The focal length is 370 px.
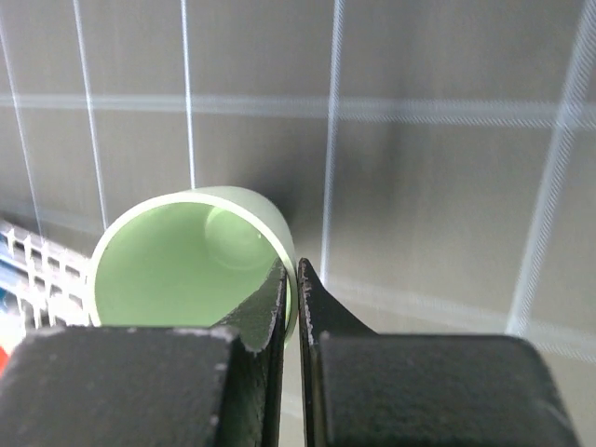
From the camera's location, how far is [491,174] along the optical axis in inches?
6.88

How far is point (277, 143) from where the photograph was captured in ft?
0.727

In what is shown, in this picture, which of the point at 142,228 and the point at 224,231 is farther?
the point at 224,231

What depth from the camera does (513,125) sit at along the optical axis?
165 mm

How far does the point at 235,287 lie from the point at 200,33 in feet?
0.516

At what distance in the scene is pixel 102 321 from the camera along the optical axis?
0.447 ft

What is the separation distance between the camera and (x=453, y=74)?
17.0 cm

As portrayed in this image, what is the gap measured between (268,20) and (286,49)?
1.9 cm

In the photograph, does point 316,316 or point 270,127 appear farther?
point 270,127

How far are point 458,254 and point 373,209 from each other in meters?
0.050

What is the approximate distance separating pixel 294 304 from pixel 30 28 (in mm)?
344

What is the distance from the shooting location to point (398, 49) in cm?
17.8

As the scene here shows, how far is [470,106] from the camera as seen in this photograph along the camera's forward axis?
17.1cm

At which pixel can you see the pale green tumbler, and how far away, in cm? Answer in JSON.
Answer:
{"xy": [176, 270], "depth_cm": 18.0}

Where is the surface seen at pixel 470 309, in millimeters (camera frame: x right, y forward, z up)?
(93, 196, -47)

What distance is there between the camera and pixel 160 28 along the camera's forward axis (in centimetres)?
23.7

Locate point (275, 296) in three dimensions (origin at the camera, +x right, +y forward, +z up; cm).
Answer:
(-0.7, 10.4, -2.1)

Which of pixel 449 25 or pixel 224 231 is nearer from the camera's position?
pixel 449 25
